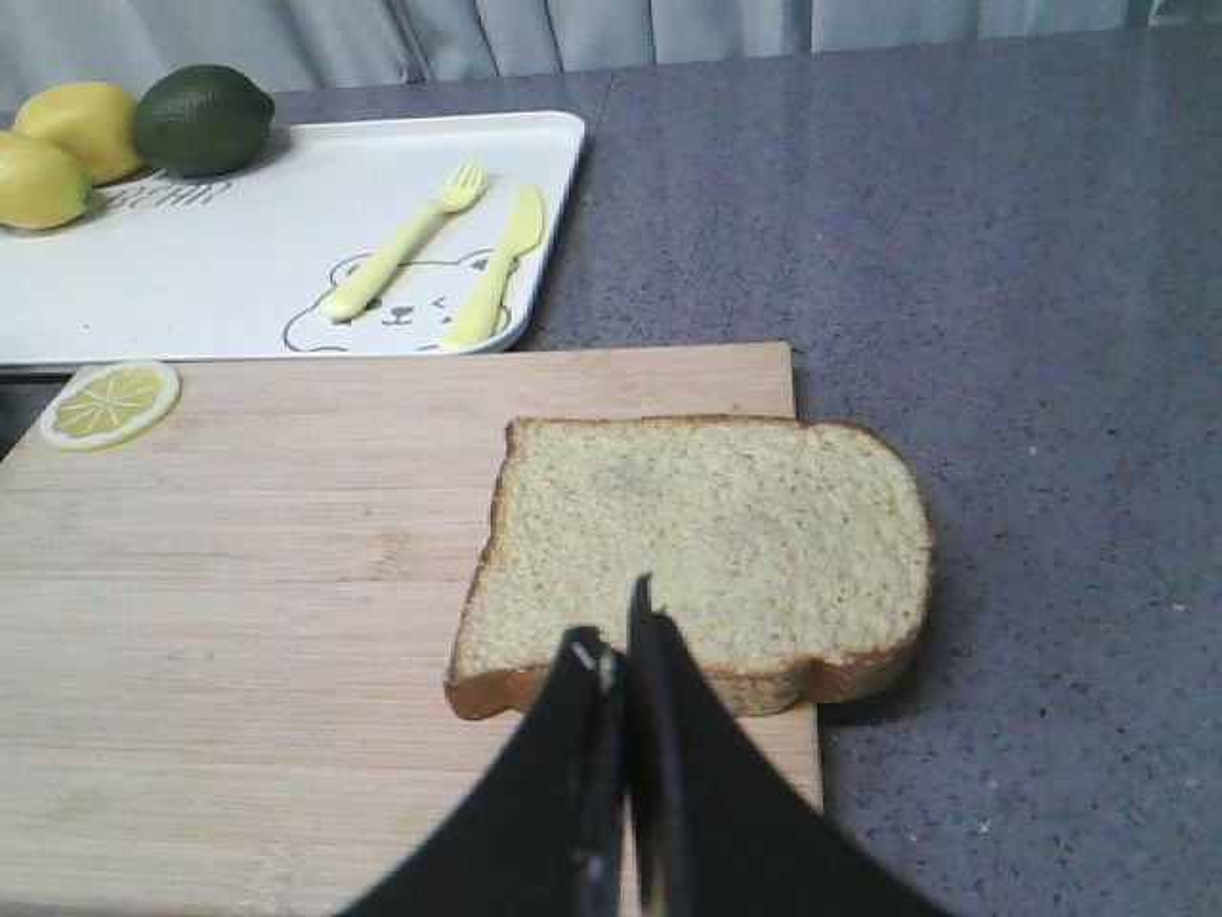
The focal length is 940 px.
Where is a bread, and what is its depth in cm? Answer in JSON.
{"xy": [707, 545], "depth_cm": 29.7}
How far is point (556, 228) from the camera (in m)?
0.51
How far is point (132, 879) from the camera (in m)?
0.25
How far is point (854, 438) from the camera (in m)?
0.32
